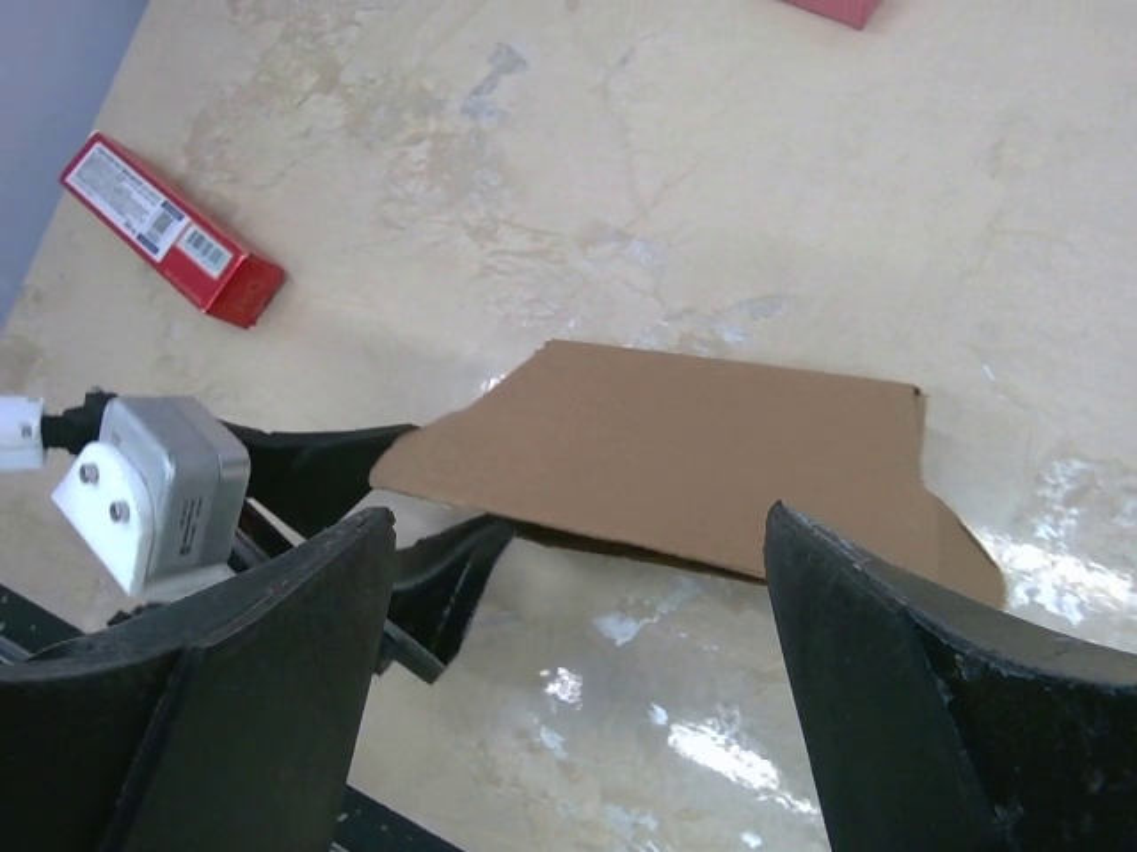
### Could you estimate how far the box at pixel (x=215, y=270) is from the camera?
Close to 443 millimeters.

### How wide is the box at pixel (x=215, y=270) where the fingers would close on it?
Maybe 47 millimeters.

